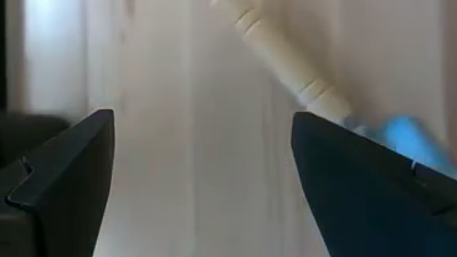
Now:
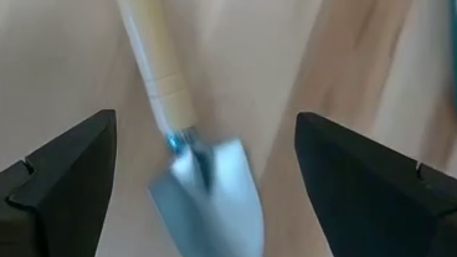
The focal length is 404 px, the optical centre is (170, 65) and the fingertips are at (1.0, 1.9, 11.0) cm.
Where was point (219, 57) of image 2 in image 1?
[354, 49]
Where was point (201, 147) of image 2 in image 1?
[367, 132]
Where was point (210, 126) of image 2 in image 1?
[368, 110]
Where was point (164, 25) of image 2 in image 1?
[288, 48]
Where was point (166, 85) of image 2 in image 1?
[312, 90]
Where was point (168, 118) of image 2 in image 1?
[327, 114]
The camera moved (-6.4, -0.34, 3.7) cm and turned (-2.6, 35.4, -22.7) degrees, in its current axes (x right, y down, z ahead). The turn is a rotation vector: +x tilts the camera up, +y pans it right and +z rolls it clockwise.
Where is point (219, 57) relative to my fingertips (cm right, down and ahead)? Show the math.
Same point in image 1: (354, 49)
Lens distortion: small
Without the rotation = (354, 49) rotated by (2.6, -35.4, 22.7) degrees = (94, 51)
Shift in x = 94 - 219 = -125 px
Pixels from centre = 94 - 170 = -76 px
Depth = (focal length * move right - pixels from centre * move ahead) / shift = (404 * (-6.4) - (-76) * 3.7) / (-125) = (-2585.6 - (-281.2)) / (-125) = -2304.4 / (-125) = 18.4 cm
Right of the camera = (x - centre x) * depth / focal length = (219 - 170) * 18.4 / 404 = 2.2 cm
Down from the camera = (y - centre y) * depth / focal length = (57 - 65) * 18.4 / 404 = -0.4 cm
From the fingertips = (right, down, depth) - fingertips = (2.2, -0.4, 18.4) - (1.0, 1.9, 11.0) = (1.2, -2.3, 7.4) cm
Between the fingers? no
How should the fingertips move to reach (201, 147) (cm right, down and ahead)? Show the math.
Same point in image 1: (367, 132)
Lens distortion: small
Without the rotation = (367, 132) rotated by (2.6, -35.4, 22.7) degrees = (75, 126)
Shift in x = 75 - 201 = -126 px
Pixels from centre = 75 - 170 = -95 px
Depth = (focal length * move right - pixels from centre * move ahead) / shift = (404 * (-6.4) - (-95) * 3.7) / (-126) = (-2585.6 - (-351.5)) / (-126) = -2234.1 / (-126) = 17.7 cm
Right of the camera = (x - centre x) * depth / focal length = (201 - 170) * 17.7 / 404 = 1.4 cm
Down from the camera = (y - centre y) * depth / focal length = (147 - 65) * 17.7 / 404 = 3.6 cm
From the fingertips = (right, down, depth) - fingertips = (1.4, 3.6, 17.7) - (1.0, 1.9, 11.0) = (0.4, 1.7, 6.7) cm
Between the fingers? no
